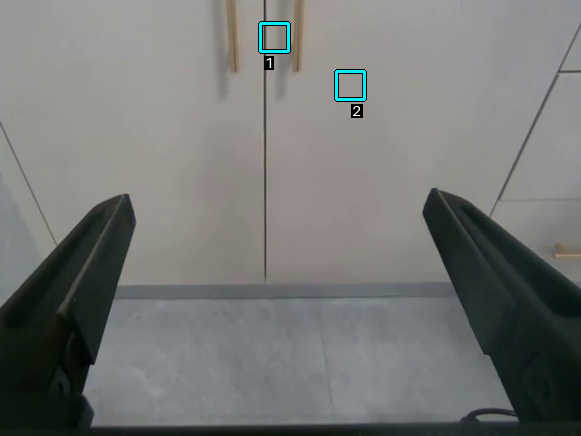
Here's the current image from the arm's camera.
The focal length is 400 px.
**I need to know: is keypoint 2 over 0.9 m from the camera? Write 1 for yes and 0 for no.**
0

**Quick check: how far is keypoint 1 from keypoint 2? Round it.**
roughly 0.13 m

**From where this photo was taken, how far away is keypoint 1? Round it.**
roughly 0.53 m

